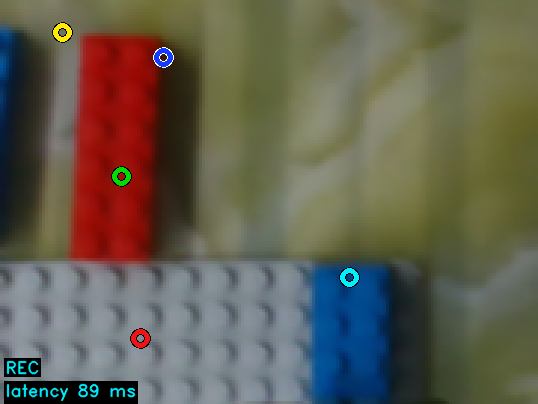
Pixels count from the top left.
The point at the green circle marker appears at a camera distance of 26.6 cm.
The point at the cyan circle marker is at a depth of 26.6 cm.
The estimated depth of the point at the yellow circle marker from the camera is 27.4 cm.
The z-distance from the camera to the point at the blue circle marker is 27.3 cm.
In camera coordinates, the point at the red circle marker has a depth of 27.8 cm.
